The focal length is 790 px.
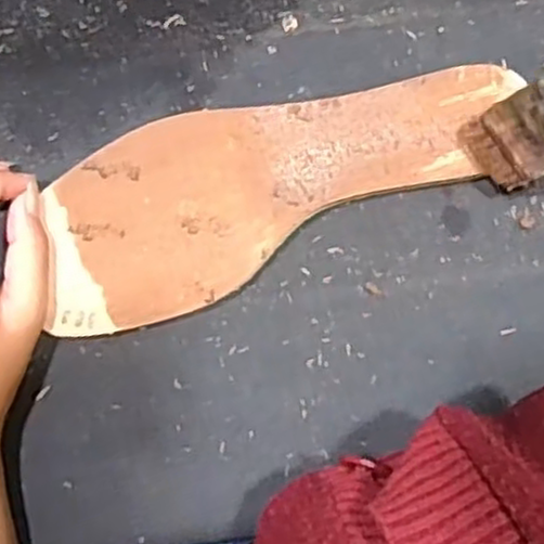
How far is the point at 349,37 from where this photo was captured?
37.4 centimetres

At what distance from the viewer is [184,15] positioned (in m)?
0.387

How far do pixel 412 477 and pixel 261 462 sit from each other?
10.6cm

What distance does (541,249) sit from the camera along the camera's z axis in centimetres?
36.9

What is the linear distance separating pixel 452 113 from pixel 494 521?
0.627 ft

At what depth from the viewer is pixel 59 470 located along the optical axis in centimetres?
36.4

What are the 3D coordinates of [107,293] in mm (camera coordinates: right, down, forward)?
(-73, 8, 357)

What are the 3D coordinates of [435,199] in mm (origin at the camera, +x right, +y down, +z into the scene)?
(77, -35, 371)

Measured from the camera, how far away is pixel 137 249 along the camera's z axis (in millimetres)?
357

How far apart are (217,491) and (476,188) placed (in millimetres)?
181

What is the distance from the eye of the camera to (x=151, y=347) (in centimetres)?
36.5

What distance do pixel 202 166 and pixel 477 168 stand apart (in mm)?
126

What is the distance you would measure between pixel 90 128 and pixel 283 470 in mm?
181

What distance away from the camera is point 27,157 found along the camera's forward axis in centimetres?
37.0

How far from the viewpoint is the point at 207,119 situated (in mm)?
360

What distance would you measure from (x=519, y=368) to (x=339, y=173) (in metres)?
0.120

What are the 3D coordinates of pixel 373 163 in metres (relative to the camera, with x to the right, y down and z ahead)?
(0.047, -0.050, 0.358)

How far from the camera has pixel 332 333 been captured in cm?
36.6
